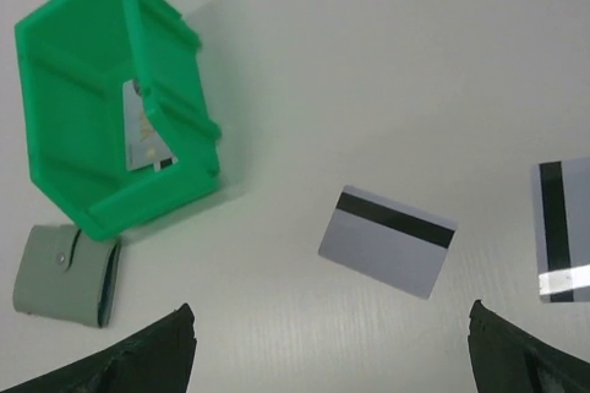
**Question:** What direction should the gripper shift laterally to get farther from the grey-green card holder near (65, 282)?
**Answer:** right

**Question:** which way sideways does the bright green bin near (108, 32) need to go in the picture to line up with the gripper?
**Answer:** right

